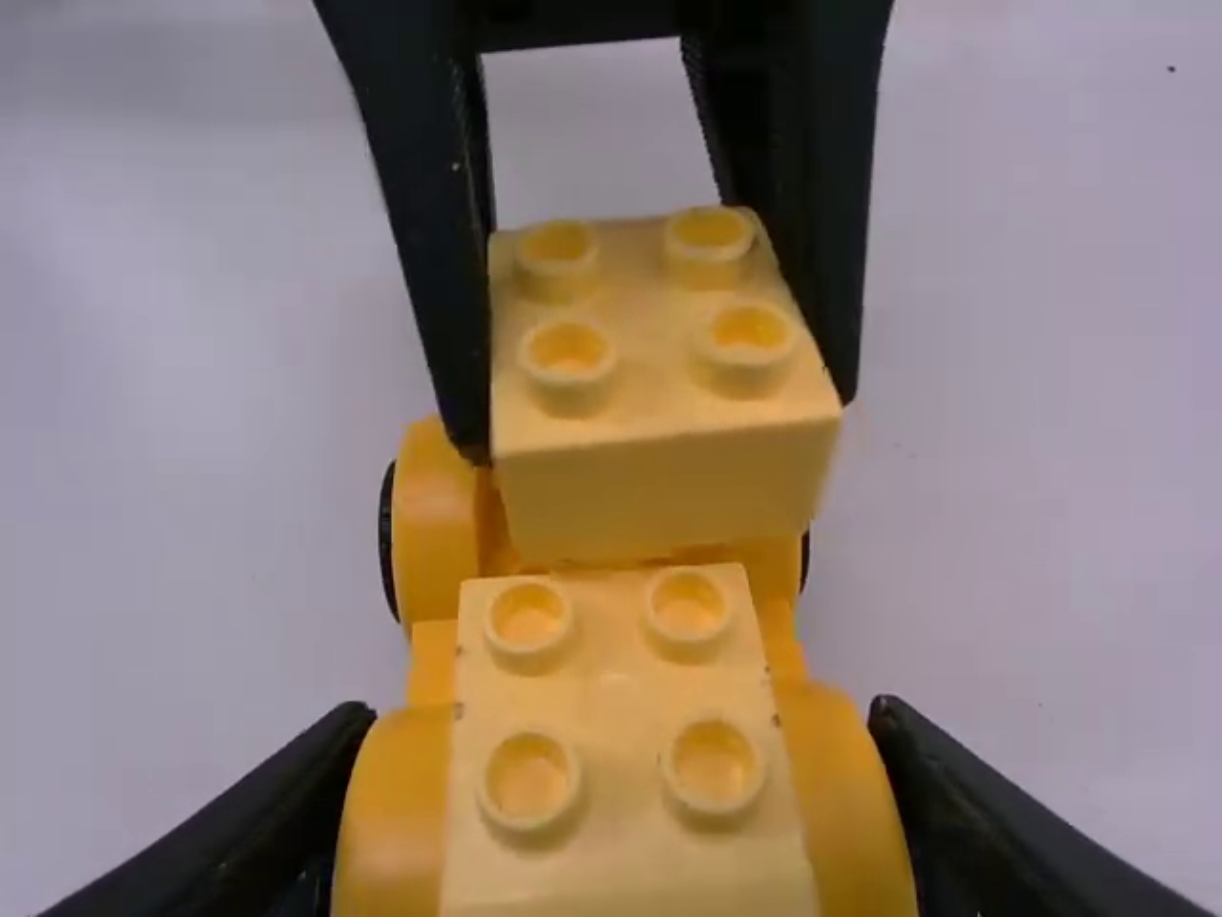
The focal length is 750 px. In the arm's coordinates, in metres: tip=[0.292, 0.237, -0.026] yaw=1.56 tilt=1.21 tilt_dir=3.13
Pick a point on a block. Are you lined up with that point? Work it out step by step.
Block: at (669, 405)
Going straight down, the gripper lands at: (618, 741)
Gap right in the picture ≈ 0.005 m
Gap up in the picture ≈ 0.013 m
Picture right, in the arm's axes = (cos(yaw), sin(yaw)) = (cos(1.56), sin(1.56)) = (0.011, 1.000)
Picture up, in the arm's axes = (-sin(yaw), cos(yaw)) = (-1.000, 0.011)
Move = gap right × picture right + gap up × picture up = 0.005 × (0.011, 1.000) + 0.013 × (-1.000, 0.011) = (-0.013, 0.005) m
New position = tip + move = (0.292, 0.237) + (-0.013, 0.005) = (0.279, 0.242) m
Distance to move = √((-0.013)² + 0.005²) = 0.014 m
Lined up (within 0.02 m)? 0.014 < 0.02, so yes
